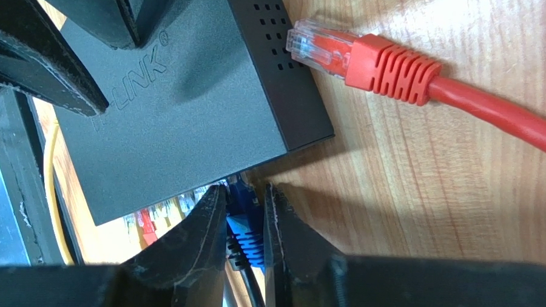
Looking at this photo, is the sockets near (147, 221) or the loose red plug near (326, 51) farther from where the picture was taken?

The sockets.

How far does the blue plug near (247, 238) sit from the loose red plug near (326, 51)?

~7.2 cm.

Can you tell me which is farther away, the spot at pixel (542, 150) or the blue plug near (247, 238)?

The blue plug near (247, 238).

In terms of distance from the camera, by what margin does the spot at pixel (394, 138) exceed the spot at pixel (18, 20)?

~3.2 cm.

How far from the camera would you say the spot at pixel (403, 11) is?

~10.6 cm.

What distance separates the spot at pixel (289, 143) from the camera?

~11.4 cm.

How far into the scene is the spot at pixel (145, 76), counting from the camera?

~14.9 cm.

